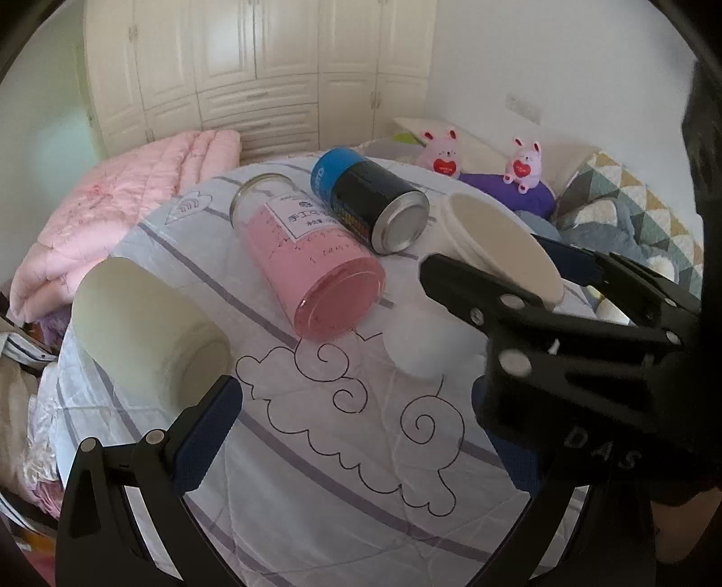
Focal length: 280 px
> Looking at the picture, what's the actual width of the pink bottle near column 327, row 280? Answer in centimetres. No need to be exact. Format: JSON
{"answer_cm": 6}
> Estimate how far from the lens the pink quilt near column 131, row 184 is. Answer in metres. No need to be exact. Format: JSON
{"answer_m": 0.72}
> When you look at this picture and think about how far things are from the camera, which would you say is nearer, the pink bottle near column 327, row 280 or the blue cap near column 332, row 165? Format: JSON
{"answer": "pink bottle"}
